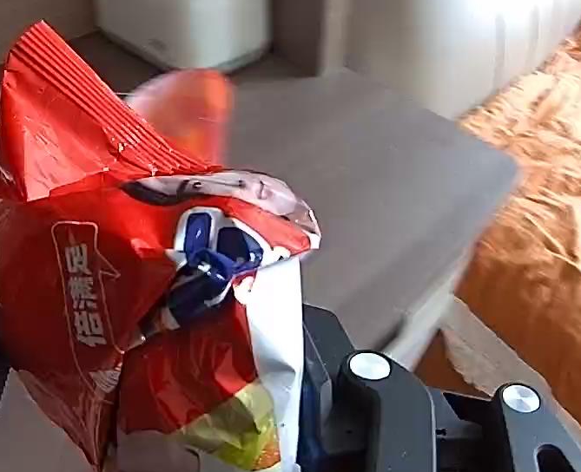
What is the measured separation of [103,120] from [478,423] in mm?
98

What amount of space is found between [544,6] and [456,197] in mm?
825

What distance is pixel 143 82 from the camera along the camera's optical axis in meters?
0.449

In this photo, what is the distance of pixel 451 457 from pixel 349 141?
34.5 cm

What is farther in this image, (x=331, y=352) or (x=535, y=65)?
(x=535, y=65)

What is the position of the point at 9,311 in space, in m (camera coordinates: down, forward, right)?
(0.015, 0.085, -0.049)

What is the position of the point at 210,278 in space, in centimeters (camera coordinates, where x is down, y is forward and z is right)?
(0.6, 7.9, -1.2)

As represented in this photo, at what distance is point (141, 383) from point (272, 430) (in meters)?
0.020

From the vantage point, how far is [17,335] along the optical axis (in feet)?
0.279

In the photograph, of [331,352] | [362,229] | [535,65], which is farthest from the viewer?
[535,65]

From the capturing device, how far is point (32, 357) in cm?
8.4

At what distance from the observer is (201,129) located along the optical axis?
24.3cm

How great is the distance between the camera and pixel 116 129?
0.365 feet

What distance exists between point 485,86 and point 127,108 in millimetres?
813

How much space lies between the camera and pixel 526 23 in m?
0.880

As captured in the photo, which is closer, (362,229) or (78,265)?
(78,265)

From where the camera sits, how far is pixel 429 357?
791mm

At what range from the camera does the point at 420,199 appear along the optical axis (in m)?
0.369

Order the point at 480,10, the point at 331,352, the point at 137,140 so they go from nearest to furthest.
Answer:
the point at 331,352
the point at 137,140
the point at 480,10

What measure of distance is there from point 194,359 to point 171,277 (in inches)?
0.50

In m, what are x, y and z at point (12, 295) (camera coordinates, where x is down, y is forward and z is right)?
(0.012, 0.085, -0.048)

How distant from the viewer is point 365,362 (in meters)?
0.089

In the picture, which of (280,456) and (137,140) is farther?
(137,140)
